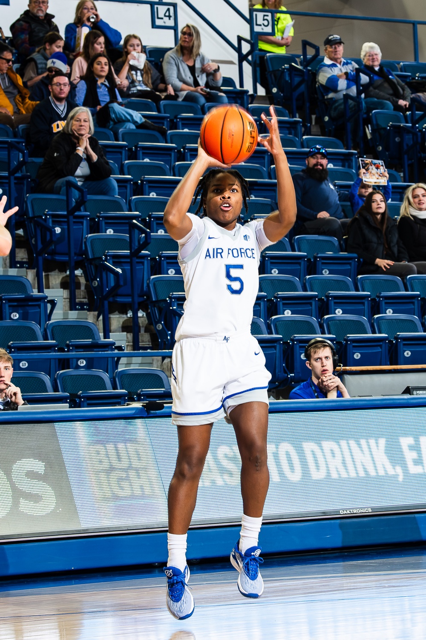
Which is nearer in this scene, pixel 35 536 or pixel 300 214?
pixel 35 536

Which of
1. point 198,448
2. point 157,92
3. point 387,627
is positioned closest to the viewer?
point 387,627

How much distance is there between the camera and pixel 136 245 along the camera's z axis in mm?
16297

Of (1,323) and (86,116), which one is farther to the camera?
(86,116)

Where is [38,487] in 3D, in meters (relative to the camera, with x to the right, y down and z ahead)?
(-0.84, 0.80, 7.95)

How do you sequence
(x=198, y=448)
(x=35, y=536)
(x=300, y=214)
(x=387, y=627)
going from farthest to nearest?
(x=300, y=214) > (x=35, y=536) > (x=198, y=448) > (x=387, y=627)

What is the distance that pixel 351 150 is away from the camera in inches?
905

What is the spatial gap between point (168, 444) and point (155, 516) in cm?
44

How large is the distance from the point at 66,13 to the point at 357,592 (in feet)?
63.5

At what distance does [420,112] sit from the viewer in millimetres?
26266

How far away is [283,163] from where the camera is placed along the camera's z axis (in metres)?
6.89

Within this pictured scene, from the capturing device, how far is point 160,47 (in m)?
25.0

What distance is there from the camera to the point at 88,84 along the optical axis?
2002 centimetres

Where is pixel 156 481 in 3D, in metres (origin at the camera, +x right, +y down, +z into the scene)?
(-0.28, 0.81, 8.26)

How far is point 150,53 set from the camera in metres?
24.7

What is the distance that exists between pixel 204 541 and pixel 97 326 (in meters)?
8.05

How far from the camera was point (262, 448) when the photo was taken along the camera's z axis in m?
6.53

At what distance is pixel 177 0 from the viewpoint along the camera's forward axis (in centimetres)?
2719

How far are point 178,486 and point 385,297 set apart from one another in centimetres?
1022

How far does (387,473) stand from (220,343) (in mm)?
2603

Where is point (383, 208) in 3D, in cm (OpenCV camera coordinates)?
(185, -121, 1798)

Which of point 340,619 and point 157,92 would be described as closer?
point 340,619

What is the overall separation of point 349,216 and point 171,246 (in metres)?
4.34
